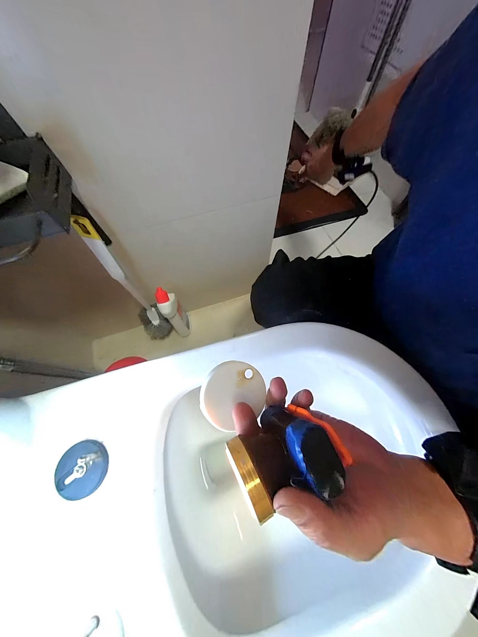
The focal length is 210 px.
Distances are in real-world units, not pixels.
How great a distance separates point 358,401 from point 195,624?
0.33 metres

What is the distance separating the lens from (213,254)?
598mm

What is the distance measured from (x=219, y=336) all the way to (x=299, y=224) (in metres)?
0.62

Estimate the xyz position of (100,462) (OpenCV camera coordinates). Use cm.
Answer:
(-16.6, 17.3, 24.6)

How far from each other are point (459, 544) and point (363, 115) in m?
0.63

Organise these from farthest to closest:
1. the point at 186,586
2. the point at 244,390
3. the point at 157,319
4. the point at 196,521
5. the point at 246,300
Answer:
the point at 246,300 > the point at 157,319 > the point at 196,521 > the point at 186,586 > the point at 244,390

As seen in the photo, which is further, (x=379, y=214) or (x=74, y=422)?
(x=379, y=214)

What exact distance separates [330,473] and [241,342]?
0.20 meters

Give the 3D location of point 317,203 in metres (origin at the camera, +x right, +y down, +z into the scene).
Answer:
(0.374, -0.546, 0.978)

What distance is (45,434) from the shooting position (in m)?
0.27

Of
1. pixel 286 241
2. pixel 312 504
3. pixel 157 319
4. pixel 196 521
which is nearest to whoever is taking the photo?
pixel 312 504

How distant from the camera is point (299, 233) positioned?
0.91m

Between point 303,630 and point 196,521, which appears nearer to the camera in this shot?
point 303,630

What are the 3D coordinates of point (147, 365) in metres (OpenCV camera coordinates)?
(-0.133, 0.069, 0.298)

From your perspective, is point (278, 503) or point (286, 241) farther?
point (286, 241)

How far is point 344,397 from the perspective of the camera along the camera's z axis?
1.193 feet

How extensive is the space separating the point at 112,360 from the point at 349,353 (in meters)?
0.71

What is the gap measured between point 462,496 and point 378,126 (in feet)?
1.93

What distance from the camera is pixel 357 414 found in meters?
0.35

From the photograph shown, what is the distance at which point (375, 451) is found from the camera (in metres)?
0.18

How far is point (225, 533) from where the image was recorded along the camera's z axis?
0.35 m

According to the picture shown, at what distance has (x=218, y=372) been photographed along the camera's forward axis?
184mm

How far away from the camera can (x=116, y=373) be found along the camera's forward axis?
0.29 metres
